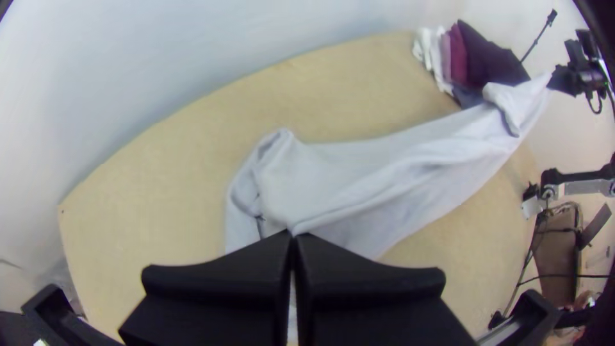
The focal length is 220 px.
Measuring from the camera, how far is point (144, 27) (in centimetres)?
22.1

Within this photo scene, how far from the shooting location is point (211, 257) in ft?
0.893

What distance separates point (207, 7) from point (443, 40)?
0.555 m

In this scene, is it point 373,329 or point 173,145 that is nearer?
point 373,329

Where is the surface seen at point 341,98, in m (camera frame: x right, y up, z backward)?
(0.095, 0.152, -0.403)

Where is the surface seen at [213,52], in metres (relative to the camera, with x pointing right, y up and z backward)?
(-0.149, 0.238, -0.354)

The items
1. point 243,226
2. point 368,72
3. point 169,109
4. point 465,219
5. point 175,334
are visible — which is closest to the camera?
point 175,334

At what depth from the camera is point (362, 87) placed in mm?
424

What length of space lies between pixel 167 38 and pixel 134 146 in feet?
0.668

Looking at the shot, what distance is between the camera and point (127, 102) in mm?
298

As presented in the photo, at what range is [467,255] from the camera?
28.9cm

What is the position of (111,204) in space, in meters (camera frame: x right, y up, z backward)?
(-0.310, -0.046, -0.285)

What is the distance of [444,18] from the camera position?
32.98 inches

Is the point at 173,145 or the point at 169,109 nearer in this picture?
the point at 173,145

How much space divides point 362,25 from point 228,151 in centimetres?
58.7

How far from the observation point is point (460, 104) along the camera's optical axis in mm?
447

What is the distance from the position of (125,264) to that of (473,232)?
0.606 m

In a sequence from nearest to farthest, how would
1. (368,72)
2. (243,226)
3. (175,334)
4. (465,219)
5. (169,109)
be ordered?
(175,334)
(243,226)
(465,219)
(169,109)
(368,72)

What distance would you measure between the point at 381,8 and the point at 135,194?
0.837m

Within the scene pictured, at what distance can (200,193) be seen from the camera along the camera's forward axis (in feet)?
1.012

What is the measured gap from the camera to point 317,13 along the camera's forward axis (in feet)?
1.386

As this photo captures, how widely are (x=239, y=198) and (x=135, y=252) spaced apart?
0.626ft

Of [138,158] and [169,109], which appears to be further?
[169,109]
